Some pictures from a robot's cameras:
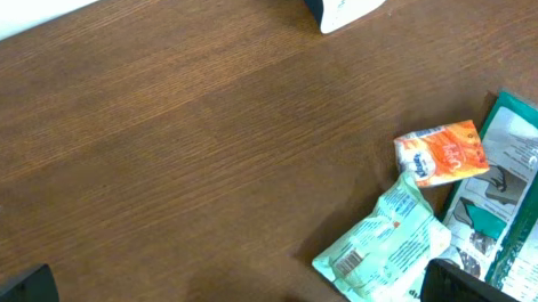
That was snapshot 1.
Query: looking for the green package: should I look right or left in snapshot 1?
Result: right
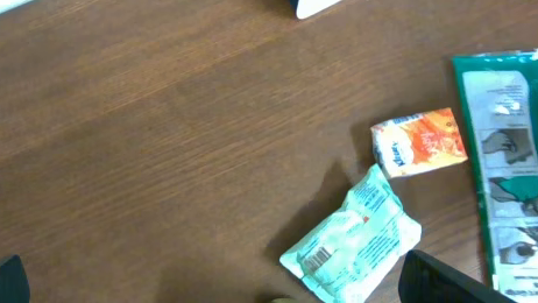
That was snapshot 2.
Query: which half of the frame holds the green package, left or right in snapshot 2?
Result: right
